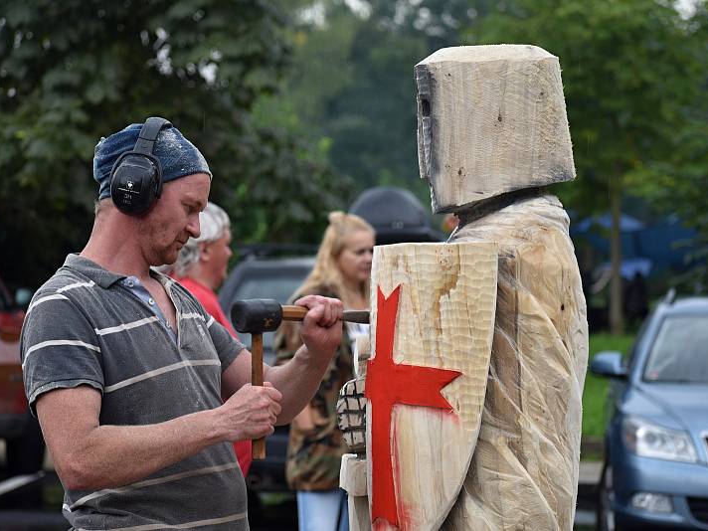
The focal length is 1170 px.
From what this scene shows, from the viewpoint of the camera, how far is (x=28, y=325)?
251 centimetres

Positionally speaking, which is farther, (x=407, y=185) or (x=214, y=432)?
(x=407, y=185)

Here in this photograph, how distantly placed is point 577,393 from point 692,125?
11.9 metres

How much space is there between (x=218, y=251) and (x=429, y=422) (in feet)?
8.54

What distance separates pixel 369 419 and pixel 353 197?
10.3 meters

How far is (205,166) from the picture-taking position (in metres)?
2.79

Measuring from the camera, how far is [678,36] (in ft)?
64.8

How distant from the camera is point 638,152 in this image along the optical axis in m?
21.5

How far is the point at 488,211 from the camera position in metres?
2.52

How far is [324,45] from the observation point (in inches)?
2100

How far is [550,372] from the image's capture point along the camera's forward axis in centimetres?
238

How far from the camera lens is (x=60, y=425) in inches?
94.3

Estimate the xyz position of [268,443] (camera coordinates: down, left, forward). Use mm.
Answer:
(1122, 535, 7342)

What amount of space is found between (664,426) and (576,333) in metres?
4.41

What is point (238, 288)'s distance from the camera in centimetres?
830

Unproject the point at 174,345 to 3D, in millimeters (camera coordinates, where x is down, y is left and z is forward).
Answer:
(184, 413, 2683)

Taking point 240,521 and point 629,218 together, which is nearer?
point 240,521

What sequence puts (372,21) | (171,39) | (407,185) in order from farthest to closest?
(372,21) > (407,185) > (171,39)

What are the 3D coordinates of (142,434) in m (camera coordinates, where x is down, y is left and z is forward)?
(0.35, 0.44, 2.45)

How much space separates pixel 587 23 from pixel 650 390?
1423cm

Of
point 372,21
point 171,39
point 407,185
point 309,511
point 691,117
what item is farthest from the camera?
point 372,21

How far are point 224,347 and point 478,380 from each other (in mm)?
957

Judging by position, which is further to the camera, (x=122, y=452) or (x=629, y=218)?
(x=629, y=218)
